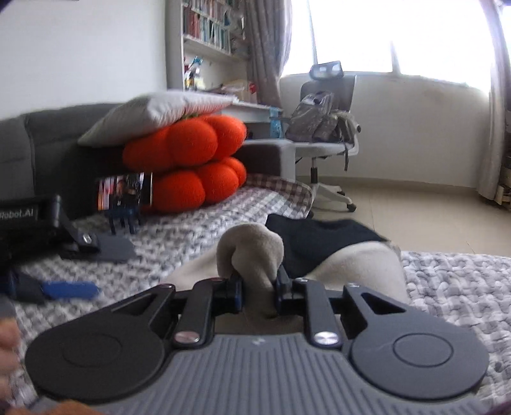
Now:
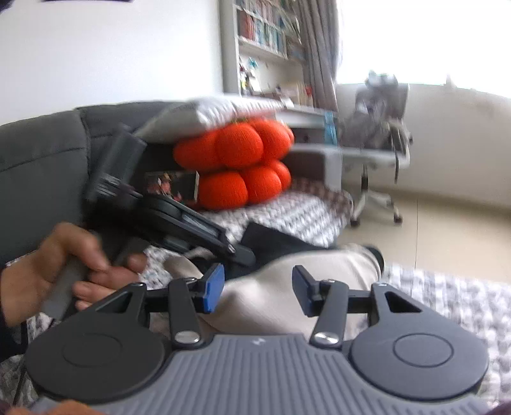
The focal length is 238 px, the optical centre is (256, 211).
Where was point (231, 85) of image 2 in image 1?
[175, 84]
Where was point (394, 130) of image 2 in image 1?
[342, 120]
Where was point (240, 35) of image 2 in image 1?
[185, 33]
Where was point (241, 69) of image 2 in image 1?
[186, 68]
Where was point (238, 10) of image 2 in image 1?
[185, 7]
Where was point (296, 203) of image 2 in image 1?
[255, 199]
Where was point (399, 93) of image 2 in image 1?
[345, 84]
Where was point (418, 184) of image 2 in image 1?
[367, 171]
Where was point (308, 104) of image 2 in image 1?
[251, 100]
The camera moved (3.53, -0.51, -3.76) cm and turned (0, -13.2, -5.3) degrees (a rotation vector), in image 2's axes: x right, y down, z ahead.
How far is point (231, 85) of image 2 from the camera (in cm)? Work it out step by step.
In image 1: (175, 84)
Lens distortion: too large to triangulate
Depth ≈ 134.6 cm
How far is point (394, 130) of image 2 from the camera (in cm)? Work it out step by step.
In image 1: (342, 120)
Lens distortion: too large to triangulate
Depth ≈ 126.2 cm
